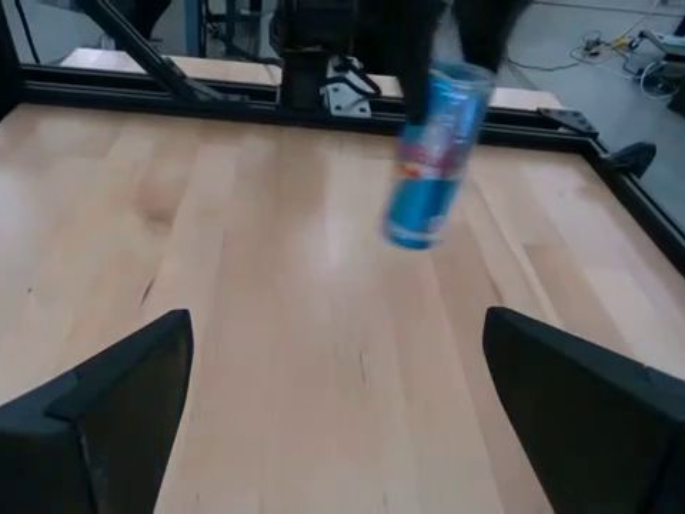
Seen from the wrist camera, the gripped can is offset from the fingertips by 9.0 centimeters to the right.
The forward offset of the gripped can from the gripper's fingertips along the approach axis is 22.8 centimeters.
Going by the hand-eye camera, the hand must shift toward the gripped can up.
